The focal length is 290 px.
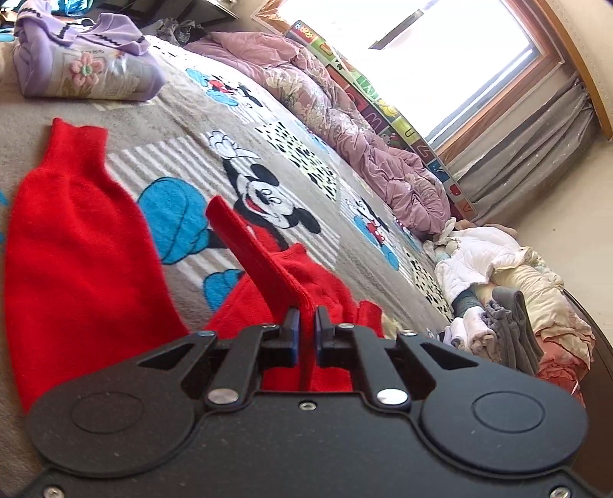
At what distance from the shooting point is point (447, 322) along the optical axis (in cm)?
79.3

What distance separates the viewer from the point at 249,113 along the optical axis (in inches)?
27.26

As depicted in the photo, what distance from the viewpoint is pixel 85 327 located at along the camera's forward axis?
12.2cm

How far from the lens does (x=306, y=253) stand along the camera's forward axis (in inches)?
15.17

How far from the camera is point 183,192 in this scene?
0.927 feet

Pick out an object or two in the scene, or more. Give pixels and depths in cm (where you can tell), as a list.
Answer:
- red sweater (88, 245): 15.1 cm
- crumpled pink quilt (345, 114): 140.0 cm
- folded lilac garment (84, 64)

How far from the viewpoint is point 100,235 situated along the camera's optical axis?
0.164 m

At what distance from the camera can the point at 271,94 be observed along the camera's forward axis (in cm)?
112.3

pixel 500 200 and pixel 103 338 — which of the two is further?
pixel 500 200

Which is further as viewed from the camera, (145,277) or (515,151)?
(515,151)

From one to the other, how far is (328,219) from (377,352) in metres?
0.489

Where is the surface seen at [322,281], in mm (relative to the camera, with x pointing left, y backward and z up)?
(-18, -363, -44)

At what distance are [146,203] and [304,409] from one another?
0.238 meters

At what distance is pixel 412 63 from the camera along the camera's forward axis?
145.6 cm

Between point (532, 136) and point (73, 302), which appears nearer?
point (73, 302)

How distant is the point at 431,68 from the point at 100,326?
2.018 m

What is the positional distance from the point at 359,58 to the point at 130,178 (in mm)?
1725

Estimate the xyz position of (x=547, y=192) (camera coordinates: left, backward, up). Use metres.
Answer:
(-1.803, -1.560, 0.408)
